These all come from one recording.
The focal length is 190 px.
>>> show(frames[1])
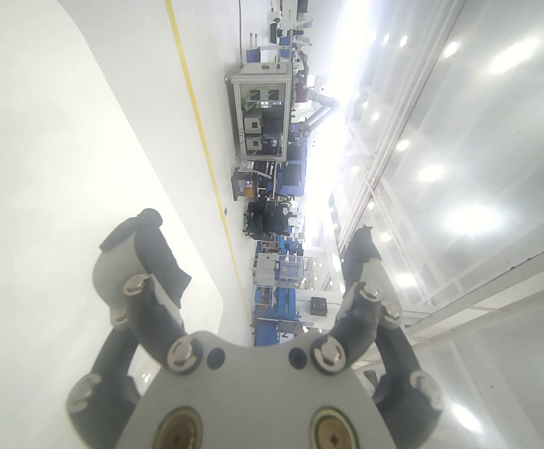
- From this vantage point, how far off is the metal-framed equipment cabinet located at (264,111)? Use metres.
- Around 3.21 meters.
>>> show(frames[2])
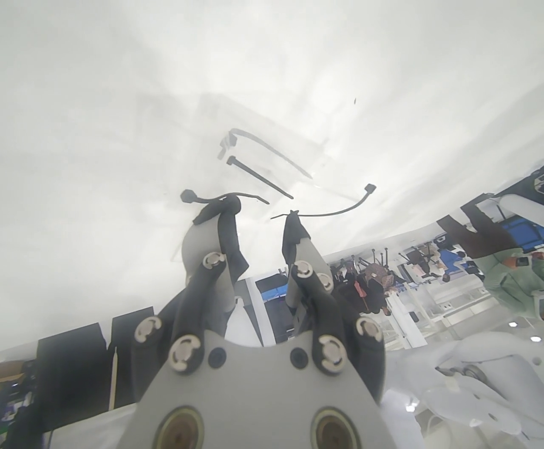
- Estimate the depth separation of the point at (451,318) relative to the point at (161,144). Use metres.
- Around 4.72 meters.
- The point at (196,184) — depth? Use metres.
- Around 0.13 meters.
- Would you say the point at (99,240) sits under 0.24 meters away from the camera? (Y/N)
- Y.
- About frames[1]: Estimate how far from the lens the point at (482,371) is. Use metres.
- Around 4.01 meters.
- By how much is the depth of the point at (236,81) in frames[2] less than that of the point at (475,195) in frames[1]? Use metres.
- 3.25 meters.
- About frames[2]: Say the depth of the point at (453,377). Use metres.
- Around 0.24 meters.
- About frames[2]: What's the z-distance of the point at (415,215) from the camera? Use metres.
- Around 0.37 meters.
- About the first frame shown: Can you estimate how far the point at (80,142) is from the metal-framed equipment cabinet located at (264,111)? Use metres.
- Around 3.48 meters.
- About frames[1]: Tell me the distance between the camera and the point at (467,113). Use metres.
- Around 3.18 meters.
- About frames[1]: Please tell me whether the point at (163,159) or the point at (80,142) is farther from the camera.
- The point at (163,159).
